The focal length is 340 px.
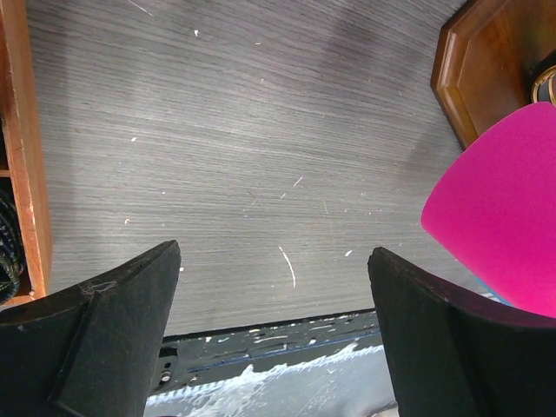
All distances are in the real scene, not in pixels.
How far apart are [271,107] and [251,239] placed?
12.3cm

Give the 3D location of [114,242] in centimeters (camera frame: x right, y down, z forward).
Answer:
(-12.1, 2.4, 25.0)

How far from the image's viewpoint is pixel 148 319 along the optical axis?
11.3 centimetres

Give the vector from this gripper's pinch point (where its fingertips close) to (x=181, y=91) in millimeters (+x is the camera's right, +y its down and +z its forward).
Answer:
(-55, -87, 52)

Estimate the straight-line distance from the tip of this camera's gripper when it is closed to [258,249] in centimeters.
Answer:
17.2

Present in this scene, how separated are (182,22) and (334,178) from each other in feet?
0.564

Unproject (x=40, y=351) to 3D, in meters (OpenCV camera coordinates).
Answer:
(-0.044, 0.026, 0.062)

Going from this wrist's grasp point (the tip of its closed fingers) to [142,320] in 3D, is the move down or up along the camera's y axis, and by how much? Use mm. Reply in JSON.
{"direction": "down", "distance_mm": 18}

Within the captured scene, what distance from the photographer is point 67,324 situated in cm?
7.0

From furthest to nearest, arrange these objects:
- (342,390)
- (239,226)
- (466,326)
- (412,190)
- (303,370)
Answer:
(342,390) > (303,370) > (412,190) > (239,226) > (466,326)

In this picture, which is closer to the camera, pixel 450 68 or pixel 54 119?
pixel 54 119

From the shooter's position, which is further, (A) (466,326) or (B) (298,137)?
(B) (298,137)

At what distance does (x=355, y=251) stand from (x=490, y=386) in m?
0.327

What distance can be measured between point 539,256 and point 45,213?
0.250 meters

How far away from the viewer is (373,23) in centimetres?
22.2

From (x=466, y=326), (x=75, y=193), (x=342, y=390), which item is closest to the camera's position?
(x=466, y=326)

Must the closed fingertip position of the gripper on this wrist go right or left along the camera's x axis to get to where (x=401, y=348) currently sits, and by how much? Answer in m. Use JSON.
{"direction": "right", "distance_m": 0.042}

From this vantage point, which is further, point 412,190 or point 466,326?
point 412,190

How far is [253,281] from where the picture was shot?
0.348 meters

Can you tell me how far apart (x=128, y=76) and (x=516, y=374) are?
0.670ft

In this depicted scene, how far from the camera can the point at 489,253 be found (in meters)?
0.148

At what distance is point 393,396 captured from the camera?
2.978 feet

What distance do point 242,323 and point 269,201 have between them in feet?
0.575

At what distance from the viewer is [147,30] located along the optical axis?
0.175 m

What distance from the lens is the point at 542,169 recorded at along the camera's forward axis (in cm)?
13.0

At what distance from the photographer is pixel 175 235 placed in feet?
0.883

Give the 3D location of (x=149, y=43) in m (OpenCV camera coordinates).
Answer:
(-0.068, -0.089, 0.179)
